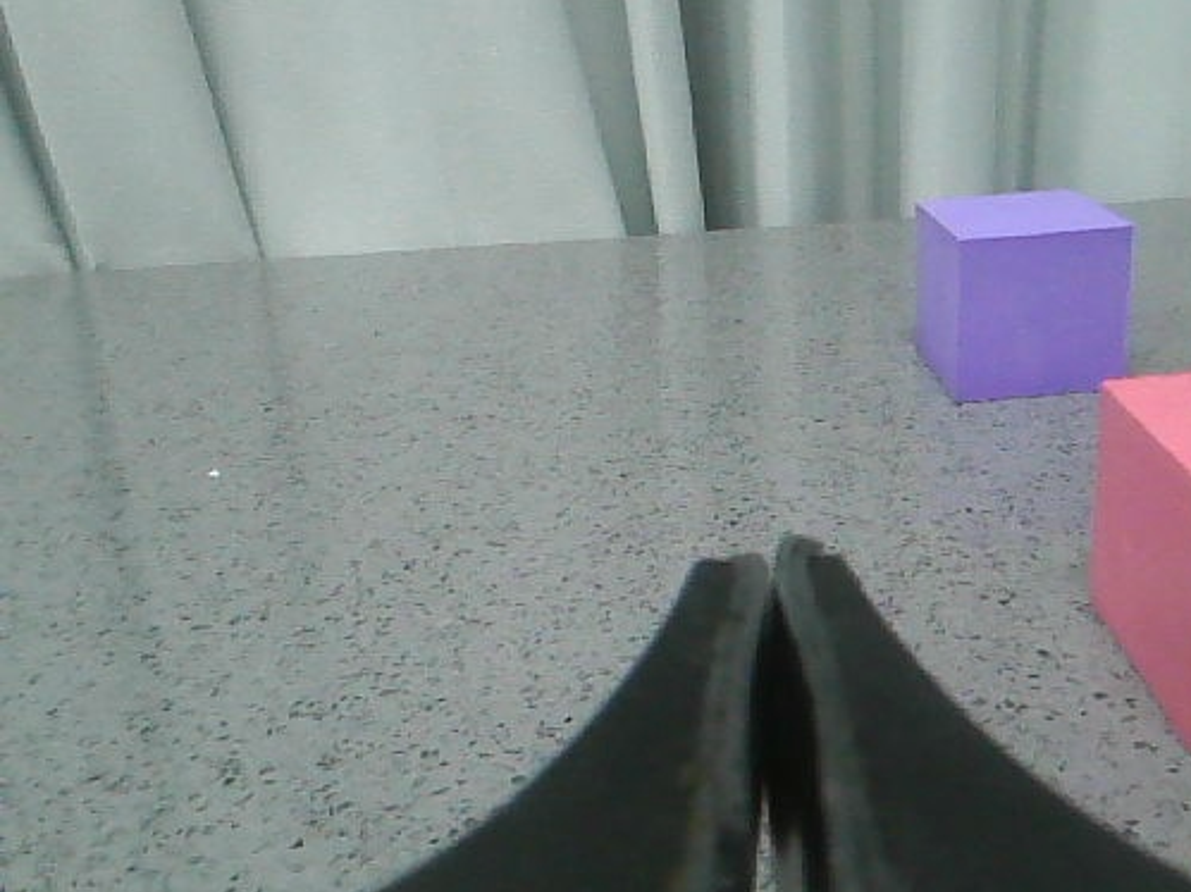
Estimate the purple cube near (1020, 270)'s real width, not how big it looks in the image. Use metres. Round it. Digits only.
0.08
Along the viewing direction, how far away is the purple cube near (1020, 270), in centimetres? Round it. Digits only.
40
